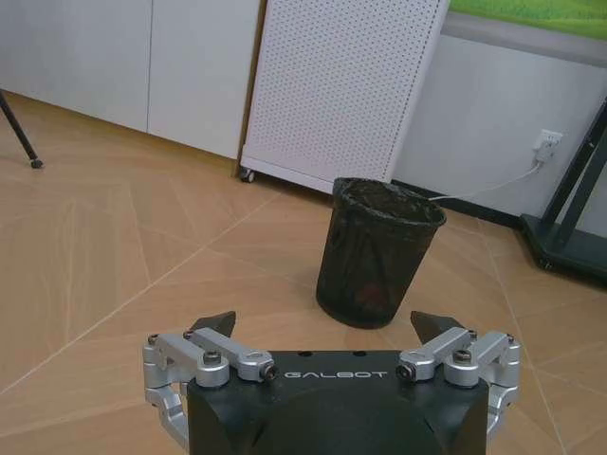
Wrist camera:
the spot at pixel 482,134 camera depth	62.9 in.
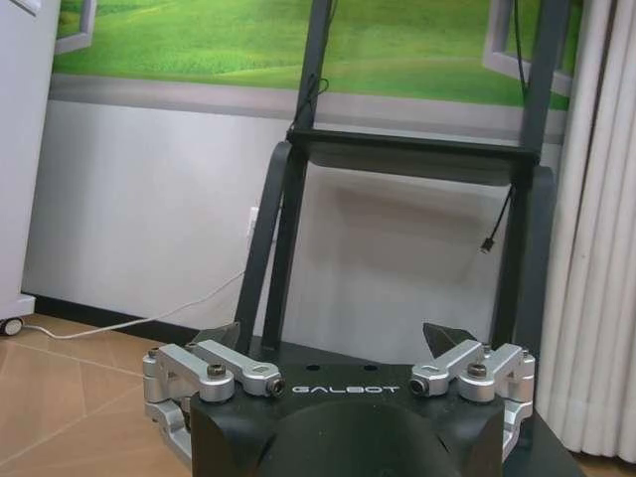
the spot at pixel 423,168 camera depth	33.8 in.
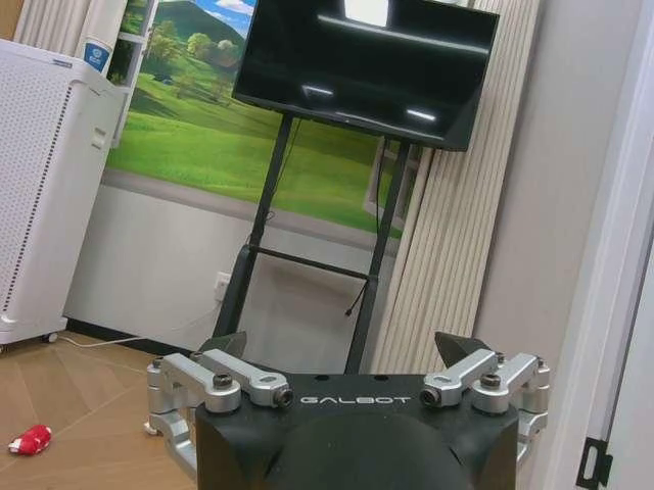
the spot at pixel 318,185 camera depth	71.9 in.
